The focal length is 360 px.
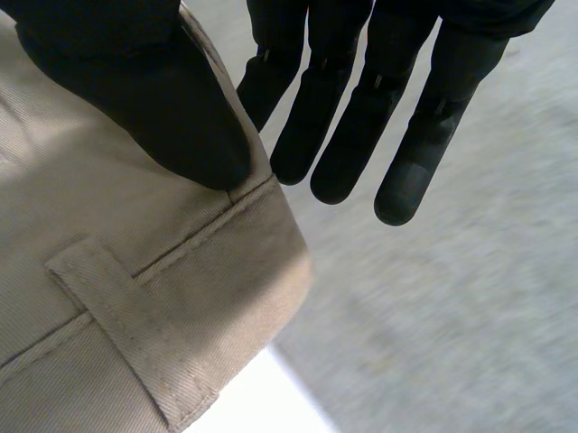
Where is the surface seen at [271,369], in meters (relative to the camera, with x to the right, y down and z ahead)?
(-0.022, 0.243, 0.552)

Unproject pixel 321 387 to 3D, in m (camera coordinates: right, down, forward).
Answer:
(0.059, 0.287, 0.583)

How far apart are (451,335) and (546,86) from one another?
0.39 m

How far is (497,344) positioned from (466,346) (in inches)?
1.67

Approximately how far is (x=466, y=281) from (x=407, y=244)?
0.329 feet

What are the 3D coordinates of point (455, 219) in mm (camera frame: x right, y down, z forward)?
(255, 9, 533)

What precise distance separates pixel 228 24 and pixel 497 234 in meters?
0.56

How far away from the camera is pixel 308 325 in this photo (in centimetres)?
58.7

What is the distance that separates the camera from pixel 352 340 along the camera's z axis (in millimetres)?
571

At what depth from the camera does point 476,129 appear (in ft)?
1.72

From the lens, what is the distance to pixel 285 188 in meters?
0.60

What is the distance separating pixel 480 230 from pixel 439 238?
0.06 m

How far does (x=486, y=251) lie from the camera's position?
52.3cm

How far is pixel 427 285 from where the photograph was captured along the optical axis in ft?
1.78

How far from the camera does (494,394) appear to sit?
1.714ft

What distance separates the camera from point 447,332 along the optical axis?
0.54 meters

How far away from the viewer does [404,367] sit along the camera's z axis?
552mm

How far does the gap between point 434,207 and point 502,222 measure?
0.317 feet
